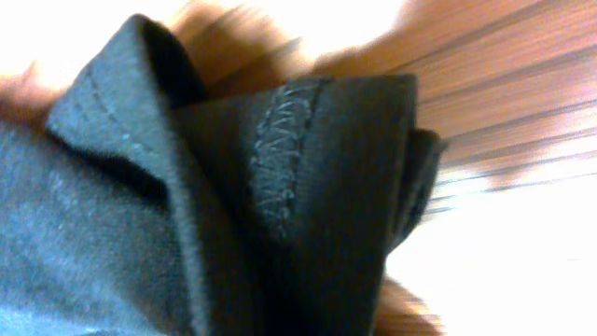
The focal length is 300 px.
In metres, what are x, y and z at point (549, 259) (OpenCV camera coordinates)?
(0.061, 0.022, 0.072)

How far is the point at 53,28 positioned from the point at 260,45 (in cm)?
5.3

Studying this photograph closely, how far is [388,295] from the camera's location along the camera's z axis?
0.317 feet

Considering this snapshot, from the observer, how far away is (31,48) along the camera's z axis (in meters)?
0.077

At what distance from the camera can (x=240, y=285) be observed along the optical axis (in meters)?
0.053

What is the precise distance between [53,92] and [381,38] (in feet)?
0.290

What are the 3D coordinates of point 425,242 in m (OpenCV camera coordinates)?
(0.034, 0.020, 0.079)

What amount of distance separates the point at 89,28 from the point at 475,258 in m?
0.110

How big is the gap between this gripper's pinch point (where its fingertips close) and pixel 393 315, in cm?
3.8

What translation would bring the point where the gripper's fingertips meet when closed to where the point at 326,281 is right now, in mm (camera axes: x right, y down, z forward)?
(5, -16, -44)

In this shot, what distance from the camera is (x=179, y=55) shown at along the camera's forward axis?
6.3 centimetres

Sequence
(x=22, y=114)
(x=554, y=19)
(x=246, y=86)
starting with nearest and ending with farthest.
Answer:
1. (x=554, y=19)
2. (x=246, y=86)
3. (x=22, y=114)

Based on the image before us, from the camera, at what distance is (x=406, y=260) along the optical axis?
0.280 ft

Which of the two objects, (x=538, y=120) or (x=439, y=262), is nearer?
(x=538, y=120)

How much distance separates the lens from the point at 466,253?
0.077m

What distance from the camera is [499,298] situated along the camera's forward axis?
8.4cm

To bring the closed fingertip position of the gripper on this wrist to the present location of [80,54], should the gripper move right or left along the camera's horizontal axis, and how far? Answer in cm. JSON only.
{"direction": "left", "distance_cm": 5.3}

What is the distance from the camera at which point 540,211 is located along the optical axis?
2.56 inches

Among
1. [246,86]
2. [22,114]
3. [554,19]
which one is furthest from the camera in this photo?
[22,114]

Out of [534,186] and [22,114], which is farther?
[22,114]

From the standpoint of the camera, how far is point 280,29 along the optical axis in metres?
0.058

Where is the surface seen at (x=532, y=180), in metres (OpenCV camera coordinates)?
(0.049, 0.003, 0.061)

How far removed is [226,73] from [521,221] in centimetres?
7.4

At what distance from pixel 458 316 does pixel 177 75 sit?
105 mm

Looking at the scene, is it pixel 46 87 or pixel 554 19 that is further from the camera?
pixel 46 87

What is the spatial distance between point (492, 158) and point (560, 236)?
0.088ft
